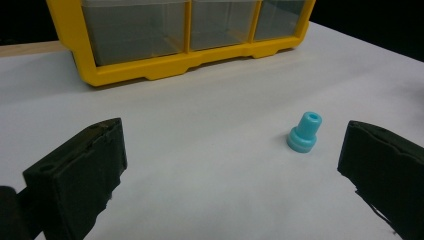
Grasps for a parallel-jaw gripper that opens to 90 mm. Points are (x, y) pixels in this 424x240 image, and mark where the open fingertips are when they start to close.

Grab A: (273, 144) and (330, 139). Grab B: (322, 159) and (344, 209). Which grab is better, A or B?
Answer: A

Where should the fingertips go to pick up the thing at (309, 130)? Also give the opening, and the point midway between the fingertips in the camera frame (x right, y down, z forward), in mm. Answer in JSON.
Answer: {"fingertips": [[286, 126], [316, 154]], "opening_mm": 41, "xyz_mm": [90, 20, 217]}

